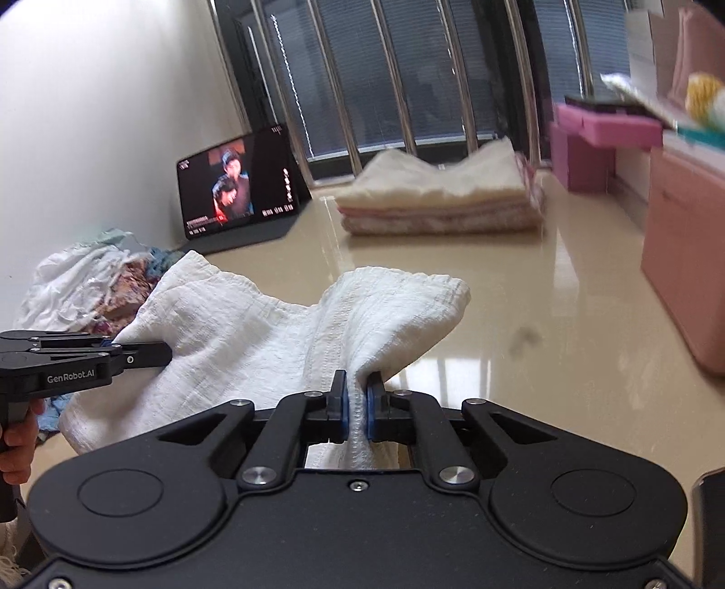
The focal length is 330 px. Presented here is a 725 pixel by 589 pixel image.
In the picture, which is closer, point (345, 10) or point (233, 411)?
point (233, 411)

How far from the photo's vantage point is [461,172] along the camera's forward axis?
43.5cm

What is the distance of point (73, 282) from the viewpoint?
1.350 feet

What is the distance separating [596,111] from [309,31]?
0.594 meters

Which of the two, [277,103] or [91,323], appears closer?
[91,323]

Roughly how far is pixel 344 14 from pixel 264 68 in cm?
26.6

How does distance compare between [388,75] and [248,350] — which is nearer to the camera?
[248,350]

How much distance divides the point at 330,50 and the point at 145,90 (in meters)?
0.438

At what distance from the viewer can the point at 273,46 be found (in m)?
0.584

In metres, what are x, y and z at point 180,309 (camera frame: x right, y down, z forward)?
(-0.121, 0.010, 0.209)

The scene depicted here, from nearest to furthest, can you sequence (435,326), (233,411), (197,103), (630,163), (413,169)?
(233,411)
(435,326)
(630,163)
(413,169)
(197,103)

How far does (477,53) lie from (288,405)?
2.406ft

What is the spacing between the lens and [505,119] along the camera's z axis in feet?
1.969

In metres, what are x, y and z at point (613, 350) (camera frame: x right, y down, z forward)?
(0.191, 0.042, 0.195)

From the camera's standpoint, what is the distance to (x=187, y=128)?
0.698 m

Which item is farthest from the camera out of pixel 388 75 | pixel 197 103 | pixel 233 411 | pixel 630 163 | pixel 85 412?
pixel 197 103

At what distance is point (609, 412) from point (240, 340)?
9.63 inches

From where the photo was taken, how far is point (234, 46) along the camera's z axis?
0.644 metres

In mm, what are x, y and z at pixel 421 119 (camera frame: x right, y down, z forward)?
(138, -373, 643)

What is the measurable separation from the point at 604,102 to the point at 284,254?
528 millimetres

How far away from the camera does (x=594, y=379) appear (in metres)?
0.183

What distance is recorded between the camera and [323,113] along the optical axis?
0.699 m

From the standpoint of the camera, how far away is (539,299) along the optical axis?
0.266 meters
